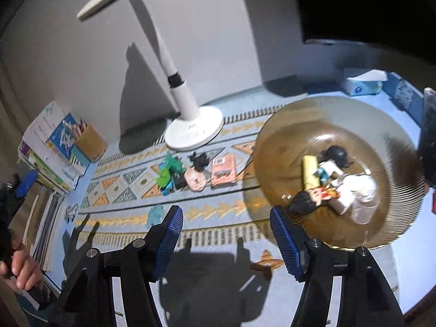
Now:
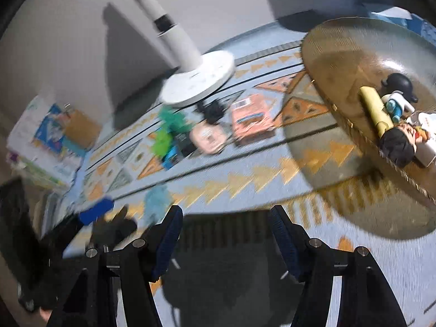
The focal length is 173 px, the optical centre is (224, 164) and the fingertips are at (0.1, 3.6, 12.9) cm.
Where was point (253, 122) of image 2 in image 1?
[223, 176]
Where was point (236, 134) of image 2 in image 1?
[212, 182]
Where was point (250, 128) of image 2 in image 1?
[221, 179]
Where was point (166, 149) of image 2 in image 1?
[166, 182]
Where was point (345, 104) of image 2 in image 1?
[287, 168]
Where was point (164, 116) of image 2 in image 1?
[167, 157]
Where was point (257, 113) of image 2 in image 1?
[227, 169]
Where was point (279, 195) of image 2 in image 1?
[232, 221]
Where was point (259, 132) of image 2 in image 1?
[226, 182]
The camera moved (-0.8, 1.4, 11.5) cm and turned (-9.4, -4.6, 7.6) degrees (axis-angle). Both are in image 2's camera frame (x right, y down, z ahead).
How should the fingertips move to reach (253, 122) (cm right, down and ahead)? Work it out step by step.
Match in image 1: (223, 176)
Lens distortion: small
Without the rotation = (223, 176) rotated by (9.4, 4.6, -7.6) degrees = (237, 147)
Parallax in y = 147 − 122 = 25 px
Pixels from centre = 147 − 164 = -17 px
Depth = (focal length × move down − pixels from centre × move ahead) ÷ parallax = (173 × 1.4 − (-17) × 11.5) ÷ 25 = (242.2 − (-195.5)) ÷ 25 = 437.7 ÷ 25 = 17.5 cm
Right of the camera = (x − centre x) × depth ÷ focal length = (253 − 224) × 17.5 ÷ 173 = 2.9 cm
Down from the camera = (y − centre y) × depth ÷ focal length = (122 − 164) × 17.5 ÷ 173 = -4.2 cm
From the fingertips = (right, down, depth) − fingertips = (2.9, -4.2, 17.5) − (0.1, 3.6, 12.9) = (2.8, -7.8, 4.6) cm
Between the fingers? no
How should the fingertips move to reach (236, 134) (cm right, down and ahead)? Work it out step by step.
Match in image 1: (212, 182)
Lens distortion: small
Without the rotation = (212, 182) rotated by (9.4, 4.6, -7.6) degrees = (227, 154)
Parallax in y = 154 − 134 = 20 px
Pixels from centre = 154 − 164 = -10 px
Depth = (focal length × move down − pixels from centre × move ahead) ÷ parallax = (173 × 1.4 − (-10) × 11.5) ÷ 20 = (242.2 − (-115)) ÷ 20 = 357.2 ÷ 20 = 17.9 cm
Right of the camera = (x − centre x) × depth ÷ focal length = (236 − 224) × 17.9 ÷ 173 = 1.2 cm
Down from the camera = (y − centre y) × depth ÷ focal length = (134 − 164) × 17.9 ÷ 173 = -3.1 cm
From the fingertips = (right, down, depth) − fingertips = (1.2, -3.1, 17.9) − (0.1, 3.6, 12.9) = (1.1, -6.7, 5.0) cm
Between the fingers? no
